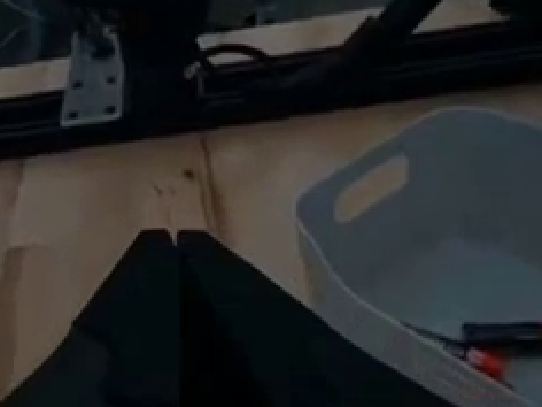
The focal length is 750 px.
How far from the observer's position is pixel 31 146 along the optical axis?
56.7 centimetres

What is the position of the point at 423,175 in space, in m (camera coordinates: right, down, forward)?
(0.086, -0.017, 0.461)

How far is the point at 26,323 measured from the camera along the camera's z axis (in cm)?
41.7

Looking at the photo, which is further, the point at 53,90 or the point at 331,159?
the point at 53,90

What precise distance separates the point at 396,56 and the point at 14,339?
0.374 meters

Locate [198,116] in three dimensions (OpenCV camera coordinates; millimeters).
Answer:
(-57, -68, 577)

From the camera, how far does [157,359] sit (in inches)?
2.69

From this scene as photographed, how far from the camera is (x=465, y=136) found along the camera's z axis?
45.1cm

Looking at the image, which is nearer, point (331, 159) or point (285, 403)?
point (285, 403)

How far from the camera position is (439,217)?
0.466 metres

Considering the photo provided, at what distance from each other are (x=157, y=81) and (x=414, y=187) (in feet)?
0.749

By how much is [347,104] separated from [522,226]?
0.193 meters

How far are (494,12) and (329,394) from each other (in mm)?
665

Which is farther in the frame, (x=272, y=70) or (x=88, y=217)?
(x=272, y=70)

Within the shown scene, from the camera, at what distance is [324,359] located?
0.071 meters

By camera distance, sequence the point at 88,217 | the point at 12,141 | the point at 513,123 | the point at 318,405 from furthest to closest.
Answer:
the point at 12,141
the point at 88,217
the point at 513,123
the point at 318,405

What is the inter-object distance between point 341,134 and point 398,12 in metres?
0.103

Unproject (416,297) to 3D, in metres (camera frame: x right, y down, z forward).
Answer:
(0.074, 0.049, 0.424)

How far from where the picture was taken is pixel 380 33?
585mm

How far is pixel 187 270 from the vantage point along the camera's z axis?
9.1 centimetres

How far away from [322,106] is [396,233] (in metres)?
0.168

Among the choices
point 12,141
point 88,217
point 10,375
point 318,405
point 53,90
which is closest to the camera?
point 318,405

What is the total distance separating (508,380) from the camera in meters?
0.376
